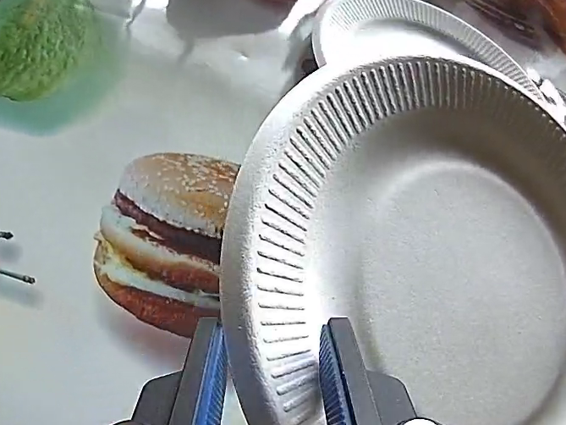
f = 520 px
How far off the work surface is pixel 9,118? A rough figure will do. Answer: About 0in.
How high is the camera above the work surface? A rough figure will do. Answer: About 7in.
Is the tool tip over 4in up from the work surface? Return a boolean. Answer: False.
